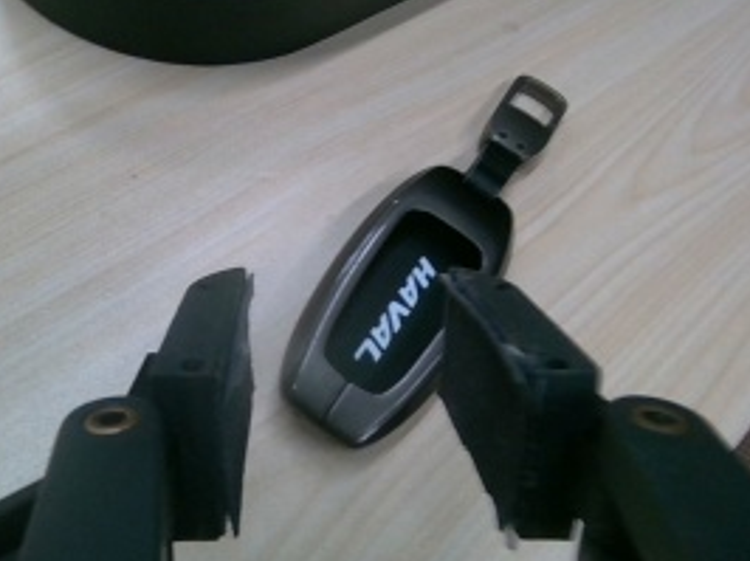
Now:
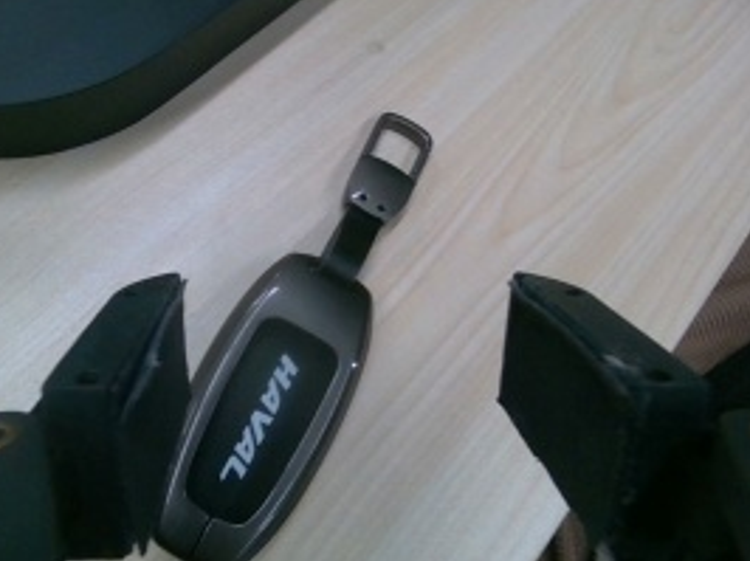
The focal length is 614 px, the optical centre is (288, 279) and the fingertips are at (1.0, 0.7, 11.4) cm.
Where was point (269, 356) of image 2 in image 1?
[407, 256]
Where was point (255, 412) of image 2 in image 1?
[392, 302]
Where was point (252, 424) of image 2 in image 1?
[389, 312]
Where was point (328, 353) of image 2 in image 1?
[468, 259]
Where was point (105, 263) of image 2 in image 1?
[253, 159]
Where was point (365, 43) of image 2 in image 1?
[501, 23]
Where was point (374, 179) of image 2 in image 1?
[513, 123]
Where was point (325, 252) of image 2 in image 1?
[468, 171]
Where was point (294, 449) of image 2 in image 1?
[430, 343]
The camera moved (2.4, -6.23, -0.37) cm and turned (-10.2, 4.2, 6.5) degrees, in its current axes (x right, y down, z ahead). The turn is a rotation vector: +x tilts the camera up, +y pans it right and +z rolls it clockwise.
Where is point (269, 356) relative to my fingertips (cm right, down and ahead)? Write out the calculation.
Match in image 1: (407, 256)
Lens distortion: small
With the camera's turn undone = (407, 256) rotated by (10.2, -4.2, -6.5) degrees = (354, 135)
Parallax in y = 135 - 356 = -221 px
Pixels from centre = 135 - 279 = -144 px
Depth = (focal length * move down - pixels from centre * move ahead) / parallax = (614 * (-6.23) - (-144) * (-0.37)) / (-221) = (-3825.22 - 53.28) / (-221) = -3878.5 / (-221) = 17.5 cm
Right of the camera = (x - centre x) * depth / focal length = (269 - 288) * 17.5 / 614 = -0.5 cm
Down from the camera = (y - centre y) * depth / focal length = (356 - 279) * 17.5 / 614 = 2.2 cm
From the fingertips = (right, down, depth) - fingertips = (-0.5, 2.2, 17.5) - (1.0, 0.7, 11.4) = (-1.5, 1.5, 6.1) cm
Between the fingers? no
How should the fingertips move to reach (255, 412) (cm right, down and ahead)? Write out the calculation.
Match in image 1: (392, 302)
Lens distortion: small
With the camera's turn undone = (392, 302) rotated by (10.2, -4.2, -6.5) degrees = (343, 183)
Parallax in y = 183 - 412 = -229 px
Pixels from centre = 183 - 279 = -96 px
Depth = (focal length * move down - pixels from centre * move ahead) / parallax = (614 * (-6.23) - (-96) * (-0.37)) / (-229) = (-3825.22 - 35.52) / (-229) = -3860.74 / (-229) = 16.9 cm
Right of the camera = (x - centre x) * depth / focal length = (255 - 288) * 16.9 / 614 = -0.9 cm
Down from the camera = (y - centre y) * depth / focal length = (412 - 279) * 16.9 / 614 = 3.7 cm
From the fingertips = (right, down, depth) - fingertips = (-0.9, 3.7, 16.9) - (1.0, 0.7, 11.4) = (-1.9, 3.0, 5.5) cm
Between the fingers? no
